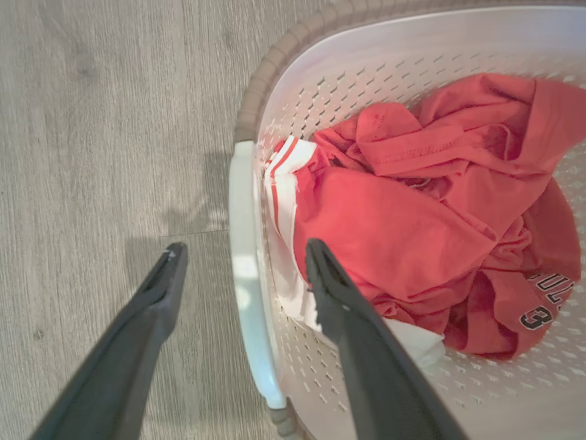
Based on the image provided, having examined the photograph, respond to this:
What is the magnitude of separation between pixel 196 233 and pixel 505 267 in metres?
0.277

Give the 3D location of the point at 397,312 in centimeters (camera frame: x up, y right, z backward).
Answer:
(-7.3, 8.2, -24.9)

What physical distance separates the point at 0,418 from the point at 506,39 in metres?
0.534

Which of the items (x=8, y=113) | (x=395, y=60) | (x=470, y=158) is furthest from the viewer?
(x=8, y=113)

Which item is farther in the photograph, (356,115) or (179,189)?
(179,189)

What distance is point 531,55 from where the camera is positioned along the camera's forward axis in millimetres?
206

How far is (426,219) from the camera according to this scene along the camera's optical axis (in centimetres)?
24.0

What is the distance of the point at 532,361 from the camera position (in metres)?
0.231

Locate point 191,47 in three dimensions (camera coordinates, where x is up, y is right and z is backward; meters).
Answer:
(0.173, -0.101, -0.284)

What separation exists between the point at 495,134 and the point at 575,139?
0.056m

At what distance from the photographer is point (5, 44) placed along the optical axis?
0.259 m

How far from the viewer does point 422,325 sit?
0.255 m

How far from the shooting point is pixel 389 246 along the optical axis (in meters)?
0.239

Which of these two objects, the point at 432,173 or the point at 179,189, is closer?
the point at 432,173

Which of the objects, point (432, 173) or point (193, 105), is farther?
point (193, 105)

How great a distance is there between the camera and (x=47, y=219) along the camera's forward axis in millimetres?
270

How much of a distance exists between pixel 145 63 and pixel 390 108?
0.236 metres

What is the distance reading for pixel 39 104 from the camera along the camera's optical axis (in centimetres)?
26.6

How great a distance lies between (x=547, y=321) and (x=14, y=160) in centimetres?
49.9

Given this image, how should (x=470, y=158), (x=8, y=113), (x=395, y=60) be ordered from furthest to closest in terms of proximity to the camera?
(x=8, y=113) > (x=470, y=158) > (x=395, y=60)

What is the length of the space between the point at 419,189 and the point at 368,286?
8.5 centimetres

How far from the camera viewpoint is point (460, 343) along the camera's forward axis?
0.828 ft

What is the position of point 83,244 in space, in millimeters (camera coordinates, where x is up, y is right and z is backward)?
(-25, -207, -274)
